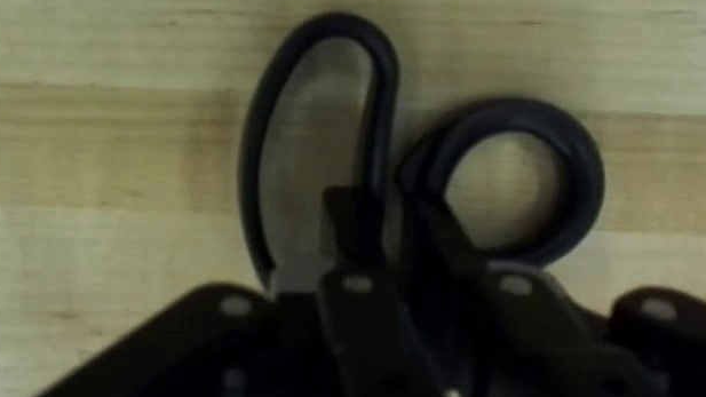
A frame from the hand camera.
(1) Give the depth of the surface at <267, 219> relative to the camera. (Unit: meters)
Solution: 0.181 m
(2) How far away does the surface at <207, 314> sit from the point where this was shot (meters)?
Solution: 0.115 m
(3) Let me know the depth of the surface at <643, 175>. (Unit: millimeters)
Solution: 192 mm
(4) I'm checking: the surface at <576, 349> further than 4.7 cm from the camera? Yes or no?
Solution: yes
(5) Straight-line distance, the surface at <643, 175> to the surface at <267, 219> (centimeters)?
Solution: 8.2 cm
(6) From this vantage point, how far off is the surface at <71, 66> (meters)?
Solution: 0.169 m
